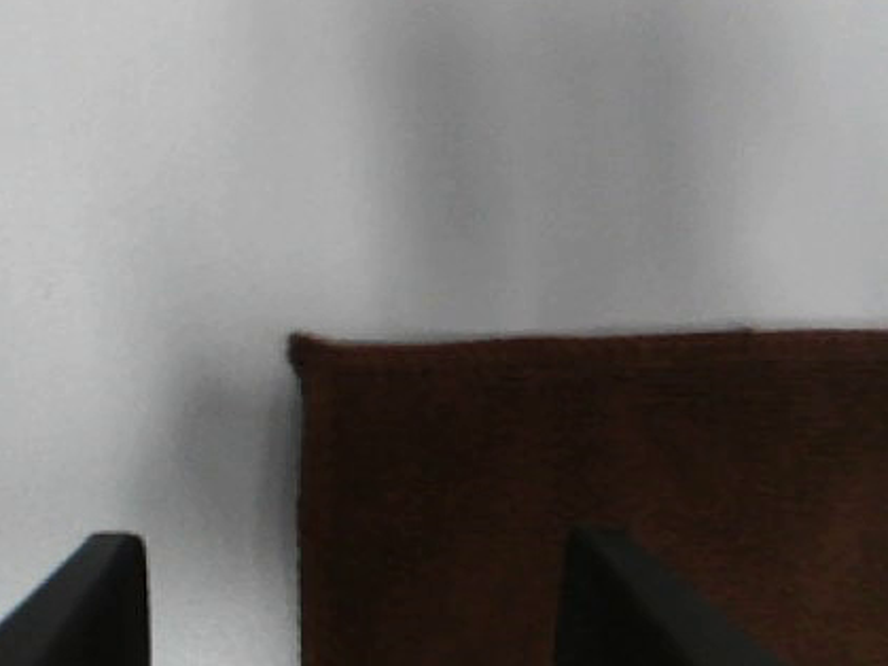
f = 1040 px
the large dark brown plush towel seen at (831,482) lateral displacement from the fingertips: 0.08 m to the right
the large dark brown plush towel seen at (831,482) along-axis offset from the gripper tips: 0.05 m
